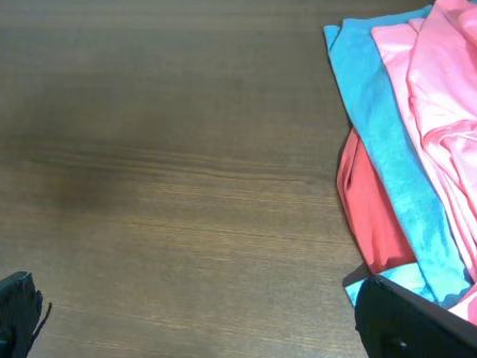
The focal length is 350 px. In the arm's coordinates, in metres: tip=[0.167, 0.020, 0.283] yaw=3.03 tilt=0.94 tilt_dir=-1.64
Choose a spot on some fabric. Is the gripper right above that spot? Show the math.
Fabric: pixel (374, 226)
Going straight down, the gripper lands at: (214, 341)
Error right in the image ≈ 0.181 m
Error up in the image ≈ 0.115 m
Image right, in the arm's axes = (cos(yaw), sin(yaw)) = (cos(3.03), sin(3.03)) = (-0.994, 0.111)
Image up, in the arm's axes = (-sin(yaw), cos(yaw)) = (-0.111, -0.994)
Move = error right × image right + error up × image up = 0.181 × (-0.994, 0.111) + 0.115 × (-0.111, -0.994) = (-0.193, -0.094) m
Goal = tip + move = (0.167, 0.020) + (-0.193, -0.094) = (-0.026, -0.074) m
Length of the move = √((-0.193)² + (-0.094)²) = 0.215 m
Lined up (within 0.02 m)? 0.215 ≥ 0.02, so no
